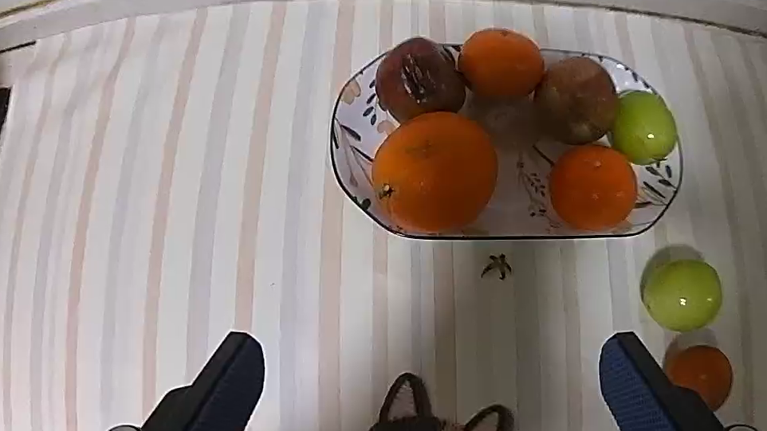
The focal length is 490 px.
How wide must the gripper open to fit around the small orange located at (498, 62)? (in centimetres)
6.0 centimetres

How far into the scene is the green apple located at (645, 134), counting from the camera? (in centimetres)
32.7 centimetres

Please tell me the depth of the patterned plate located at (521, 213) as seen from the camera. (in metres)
0.347 metres

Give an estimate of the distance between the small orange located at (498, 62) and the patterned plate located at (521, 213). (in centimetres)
10.7 centimetres

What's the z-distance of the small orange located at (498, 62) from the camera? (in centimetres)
32.0 centimetres

